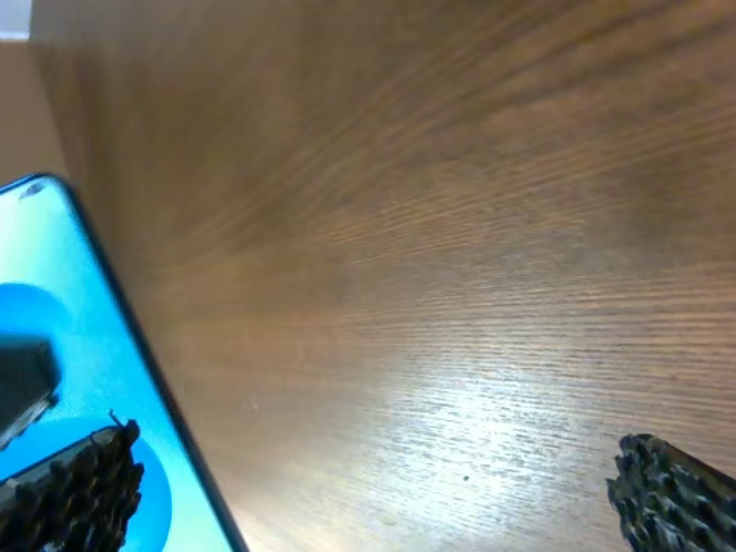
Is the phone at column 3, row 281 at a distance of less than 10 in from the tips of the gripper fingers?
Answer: Yes.
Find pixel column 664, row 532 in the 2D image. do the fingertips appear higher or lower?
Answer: Higher.
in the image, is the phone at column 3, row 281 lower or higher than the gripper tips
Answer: Higher.
